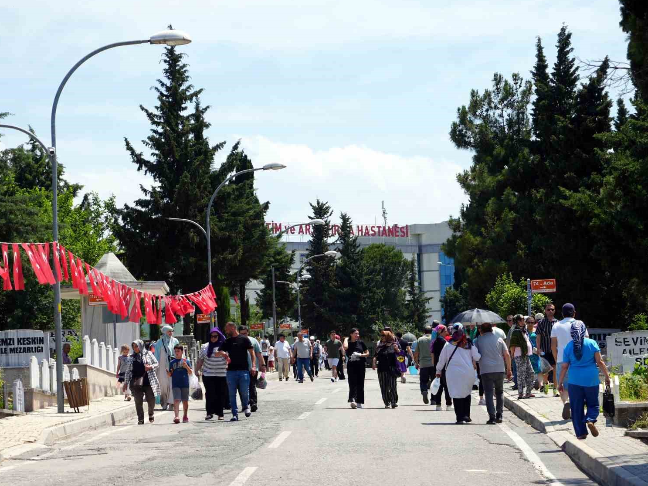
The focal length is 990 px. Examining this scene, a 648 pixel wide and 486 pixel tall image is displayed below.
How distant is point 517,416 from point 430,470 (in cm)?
803

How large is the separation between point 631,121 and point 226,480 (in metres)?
26.5

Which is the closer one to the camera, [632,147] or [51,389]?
[51,389]

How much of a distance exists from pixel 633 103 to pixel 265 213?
34.2m

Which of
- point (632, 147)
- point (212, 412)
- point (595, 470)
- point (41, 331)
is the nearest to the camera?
point (595, 470)

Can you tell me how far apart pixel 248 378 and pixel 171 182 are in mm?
40702

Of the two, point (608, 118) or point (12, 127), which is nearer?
point (12, 127)

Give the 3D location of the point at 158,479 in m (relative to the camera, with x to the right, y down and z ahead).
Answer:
(-1.75, 2.50, 10.53)

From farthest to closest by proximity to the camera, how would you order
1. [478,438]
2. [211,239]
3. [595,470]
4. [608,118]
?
[211,239] → [608,118] → [478,438] → [595,470]

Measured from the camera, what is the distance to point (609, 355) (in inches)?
728

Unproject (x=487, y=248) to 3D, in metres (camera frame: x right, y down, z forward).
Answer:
(8.36, 0.29, 50.83)

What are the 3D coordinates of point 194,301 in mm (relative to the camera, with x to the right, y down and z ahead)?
(-4193, 1886, 32120)

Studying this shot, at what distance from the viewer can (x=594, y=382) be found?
41.1 feet

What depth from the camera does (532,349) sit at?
20.8m

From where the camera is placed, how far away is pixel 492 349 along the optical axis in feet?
54.5

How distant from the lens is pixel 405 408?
2111 cm

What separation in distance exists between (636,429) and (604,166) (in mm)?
28554

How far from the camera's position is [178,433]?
1633 centimetres

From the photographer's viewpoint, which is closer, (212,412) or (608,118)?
(212,412)

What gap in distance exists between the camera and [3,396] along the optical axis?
2145 cm

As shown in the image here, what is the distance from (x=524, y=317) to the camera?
80.8 ft

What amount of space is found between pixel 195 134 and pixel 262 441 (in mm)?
47483

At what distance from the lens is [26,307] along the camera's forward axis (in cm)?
5641
